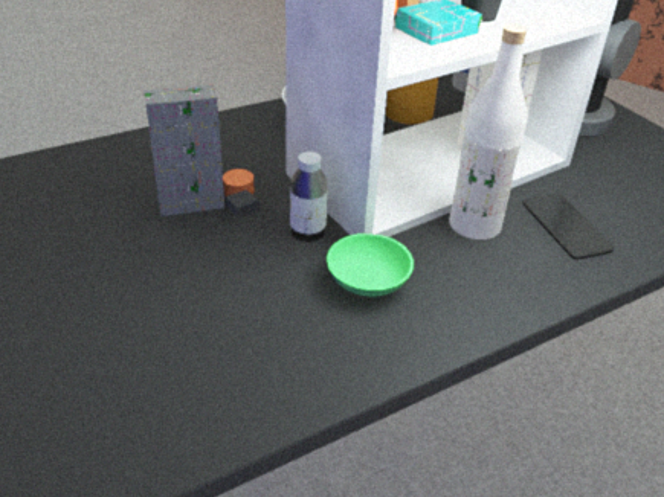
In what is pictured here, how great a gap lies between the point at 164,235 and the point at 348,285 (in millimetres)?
284

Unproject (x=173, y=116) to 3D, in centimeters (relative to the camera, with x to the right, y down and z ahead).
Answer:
(-20.9, -17.4, 89.5)

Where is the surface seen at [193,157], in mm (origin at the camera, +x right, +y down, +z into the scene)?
(-192, -126, 942)

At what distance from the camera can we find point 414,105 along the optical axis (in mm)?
1204

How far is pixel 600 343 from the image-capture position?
1979 mm

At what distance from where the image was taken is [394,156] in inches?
43.81

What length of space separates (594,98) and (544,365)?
931mm

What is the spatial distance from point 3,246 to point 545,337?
72.0 centimetres

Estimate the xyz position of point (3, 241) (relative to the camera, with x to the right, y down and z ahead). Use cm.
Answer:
(-44.5, -1.0, 93.3)

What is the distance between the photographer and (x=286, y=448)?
705 mm

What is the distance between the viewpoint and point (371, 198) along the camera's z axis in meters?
0.91

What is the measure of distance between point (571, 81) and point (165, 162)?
0.63 m

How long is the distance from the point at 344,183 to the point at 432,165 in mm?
218

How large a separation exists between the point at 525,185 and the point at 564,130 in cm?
11.6

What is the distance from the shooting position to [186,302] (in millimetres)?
857

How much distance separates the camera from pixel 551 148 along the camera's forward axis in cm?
114.1

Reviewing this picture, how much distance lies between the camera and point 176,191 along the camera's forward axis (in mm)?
969

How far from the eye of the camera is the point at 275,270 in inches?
35.79
